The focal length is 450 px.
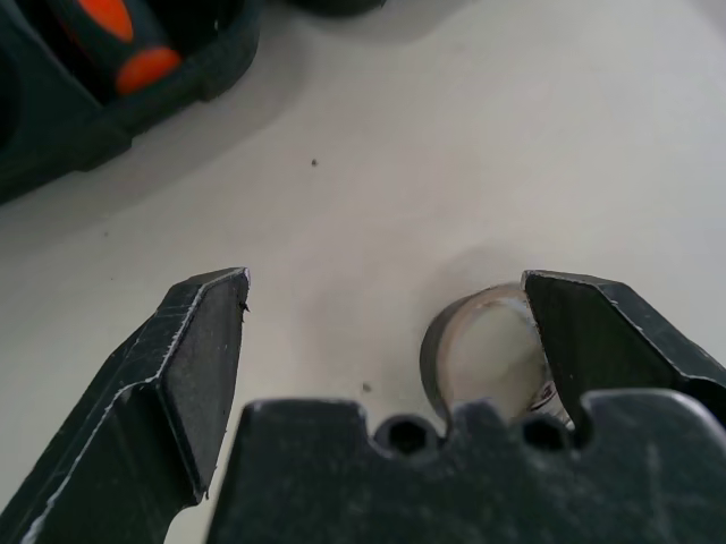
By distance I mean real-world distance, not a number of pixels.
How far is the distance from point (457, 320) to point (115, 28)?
14.0 cm

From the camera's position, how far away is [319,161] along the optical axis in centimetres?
16.3

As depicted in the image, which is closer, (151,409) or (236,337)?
(151,409)

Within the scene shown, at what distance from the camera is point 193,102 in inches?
6.27

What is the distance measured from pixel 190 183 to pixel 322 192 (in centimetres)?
4.6

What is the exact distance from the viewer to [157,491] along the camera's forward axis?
6.2cm

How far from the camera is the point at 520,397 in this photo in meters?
0.148

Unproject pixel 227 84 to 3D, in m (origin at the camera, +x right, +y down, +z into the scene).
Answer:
(-0.043, -0.061, 0.149)

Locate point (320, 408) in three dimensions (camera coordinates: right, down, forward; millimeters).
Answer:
(-5, 17, 55)

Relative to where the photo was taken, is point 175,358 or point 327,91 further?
point 327,91

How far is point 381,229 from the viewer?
0.162 meters

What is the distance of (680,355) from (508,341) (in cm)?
9.1

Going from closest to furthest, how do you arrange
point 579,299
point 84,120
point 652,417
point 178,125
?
point 652,417, point 579,299, point 84,120, point 178,125

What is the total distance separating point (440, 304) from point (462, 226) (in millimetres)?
31

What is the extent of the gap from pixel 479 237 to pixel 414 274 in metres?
0.030

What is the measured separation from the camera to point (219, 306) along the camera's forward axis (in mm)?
82

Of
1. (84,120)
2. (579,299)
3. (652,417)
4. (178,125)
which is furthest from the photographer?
(178,125)

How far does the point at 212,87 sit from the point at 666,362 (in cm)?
14.1

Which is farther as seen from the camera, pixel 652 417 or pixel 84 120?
pixel 84 120

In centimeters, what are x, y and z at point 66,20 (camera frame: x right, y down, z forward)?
(-8.8, -7.4, 13.3)

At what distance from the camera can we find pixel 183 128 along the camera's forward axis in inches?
6.18

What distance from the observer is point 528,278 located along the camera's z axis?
10.6cm

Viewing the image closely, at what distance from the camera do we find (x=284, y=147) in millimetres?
161
